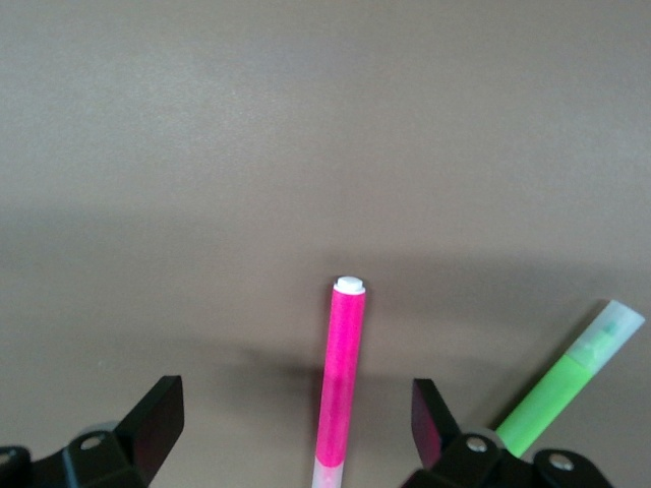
Q1. From the camera's viewpoint, would 'go right of the green pen at pixel (570, 381)' be a good hint for finding the magenta-pink pen at pixel (341, 377)?
A1. No.

Q2. Which of left or right would make the claim 'the green pen at pixel (570, 381) isn't on the gripper's ___' a lie, judging by the camera view?
A2. Right.

